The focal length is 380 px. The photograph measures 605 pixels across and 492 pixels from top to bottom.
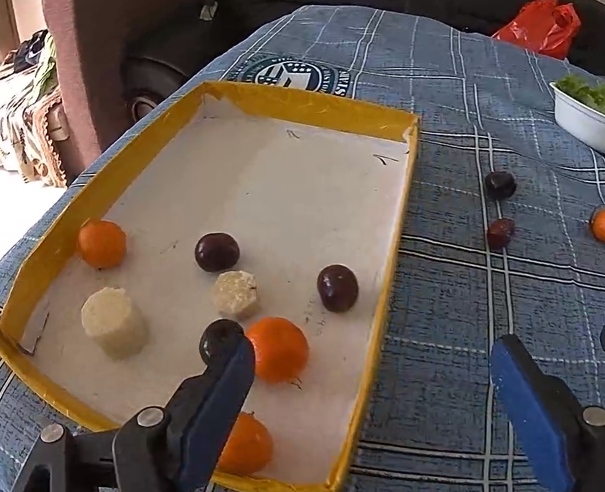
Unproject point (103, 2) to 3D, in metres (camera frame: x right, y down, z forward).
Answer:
(-0.730, -0.801, 0.956)

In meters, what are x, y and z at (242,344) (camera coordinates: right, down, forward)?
(-0.019, 0.030, 0.111)

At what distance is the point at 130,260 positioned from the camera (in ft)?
0.843

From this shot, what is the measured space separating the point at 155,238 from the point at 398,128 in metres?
0.233

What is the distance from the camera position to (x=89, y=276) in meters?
0.245

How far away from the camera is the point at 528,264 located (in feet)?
0.841

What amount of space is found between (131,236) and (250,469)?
19.2cm

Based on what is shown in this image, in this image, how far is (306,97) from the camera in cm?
34.6

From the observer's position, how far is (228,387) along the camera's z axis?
3.75 inches

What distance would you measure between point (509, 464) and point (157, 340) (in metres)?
0.220

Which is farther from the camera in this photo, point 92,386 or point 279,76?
point 279,76

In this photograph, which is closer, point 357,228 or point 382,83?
point 357,228

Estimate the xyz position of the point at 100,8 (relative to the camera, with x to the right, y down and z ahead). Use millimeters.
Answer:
(-738, -778, 962)

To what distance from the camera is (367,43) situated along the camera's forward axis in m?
0.523

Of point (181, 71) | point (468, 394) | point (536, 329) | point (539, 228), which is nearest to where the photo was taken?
point (468, 394)

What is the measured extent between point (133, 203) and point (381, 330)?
0.741ft

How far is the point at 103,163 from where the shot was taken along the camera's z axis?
1.091 feet

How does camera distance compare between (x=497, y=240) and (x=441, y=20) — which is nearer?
(x=497, y=240)

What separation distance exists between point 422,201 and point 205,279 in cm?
18.4

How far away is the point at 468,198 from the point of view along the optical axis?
30.6 cm

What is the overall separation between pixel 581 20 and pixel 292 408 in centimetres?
171.2

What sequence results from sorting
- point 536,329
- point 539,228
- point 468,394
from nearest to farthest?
point 468,394
point 536,329
point 539,228

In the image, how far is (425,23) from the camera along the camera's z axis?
2.046 feet
